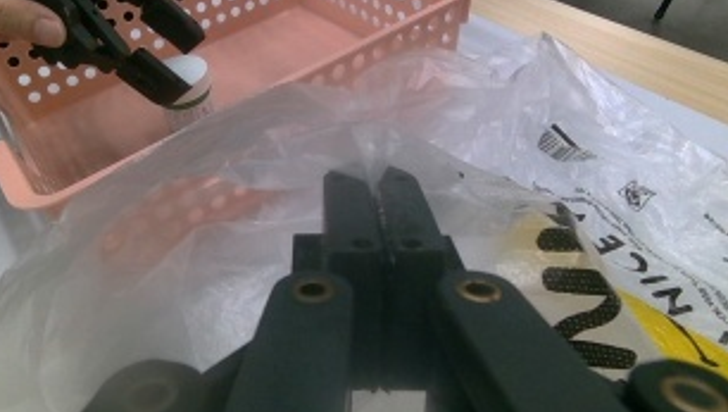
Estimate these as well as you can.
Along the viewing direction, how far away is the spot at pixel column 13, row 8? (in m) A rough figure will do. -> 0.23 metres.
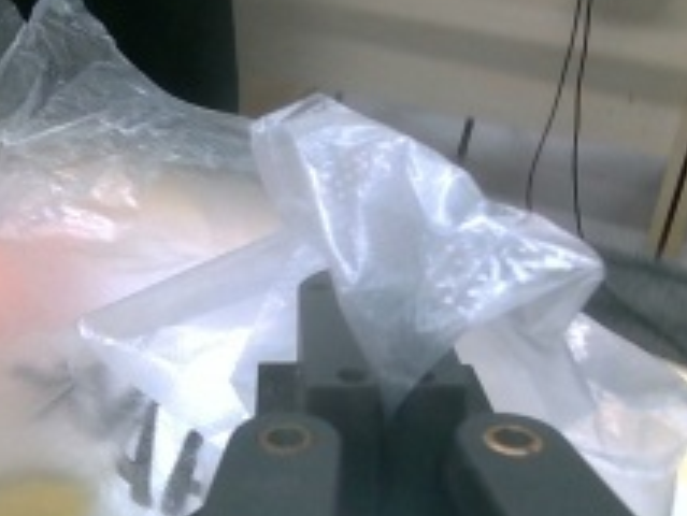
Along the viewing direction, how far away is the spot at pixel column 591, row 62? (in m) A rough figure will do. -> 1.39 metres.
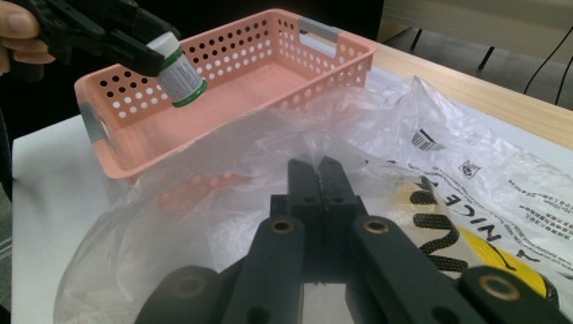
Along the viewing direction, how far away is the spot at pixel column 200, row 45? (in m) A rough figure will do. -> 0.42 metres.
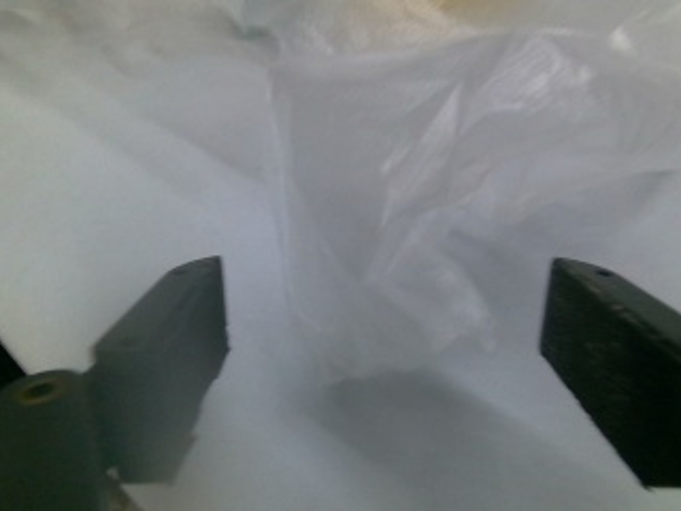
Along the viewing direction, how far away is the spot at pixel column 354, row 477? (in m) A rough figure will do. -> 0.13 metres.
